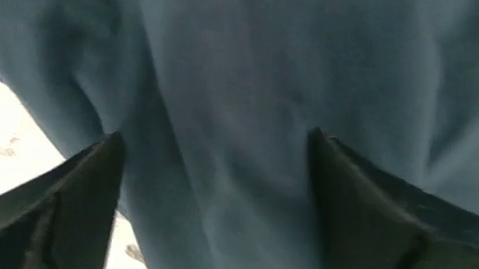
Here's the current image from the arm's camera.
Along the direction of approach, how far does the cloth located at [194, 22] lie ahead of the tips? 16 millimeters
